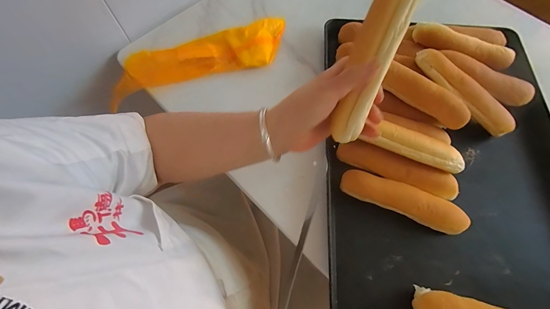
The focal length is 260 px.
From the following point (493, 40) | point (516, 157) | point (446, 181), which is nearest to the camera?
point (446, 181)

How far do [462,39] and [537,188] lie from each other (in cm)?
28.2

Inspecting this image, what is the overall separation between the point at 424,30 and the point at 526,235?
375 millimetres

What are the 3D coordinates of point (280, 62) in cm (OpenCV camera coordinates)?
(1.0, -17.4, 49.2)

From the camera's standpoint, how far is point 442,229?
14.95 inches

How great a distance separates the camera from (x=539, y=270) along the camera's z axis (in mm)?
375

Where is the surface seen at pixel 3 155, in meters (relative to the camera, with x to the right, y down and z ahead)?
(-0.182, 0.001, 0.175)

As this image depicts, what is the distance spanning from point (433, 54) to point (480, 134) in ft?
0.55

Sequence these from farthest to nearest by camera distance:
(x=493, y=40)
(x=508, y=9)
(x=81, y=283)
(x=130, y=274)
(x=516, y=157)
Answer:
(x=508, y=9) → (x=493, y=40) → (x=516, y=157) → (x=130, y=274) → (x=81, y=283)

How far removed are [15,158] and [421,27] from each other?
0.59 meters

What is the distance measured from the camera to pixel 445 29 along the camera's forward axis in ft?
1.55

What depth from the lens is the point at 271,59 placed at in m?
0.49

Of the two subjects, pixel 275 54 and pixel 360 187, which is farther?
pixel 275 54

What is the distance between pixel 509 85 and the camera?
45.5cm

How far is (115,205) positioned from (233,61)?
0.35 m

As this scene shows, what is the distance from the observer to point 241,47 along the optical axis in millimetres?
501

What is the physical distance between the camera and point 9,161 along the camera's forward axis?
17.7 cm

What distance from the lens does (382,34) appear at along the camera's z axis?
24.9 centimetres

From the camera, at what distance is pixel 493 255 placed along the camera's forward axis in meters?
0.39

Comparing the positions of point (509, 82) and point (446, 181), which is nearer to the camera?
point (446, 181)

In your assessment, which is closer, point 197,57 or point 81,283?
point 81,283

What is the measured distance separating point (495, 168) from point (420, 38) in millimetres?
264

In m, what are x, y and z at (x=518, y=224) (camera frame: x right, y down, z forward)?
(0.372, 0.108, 0.399)
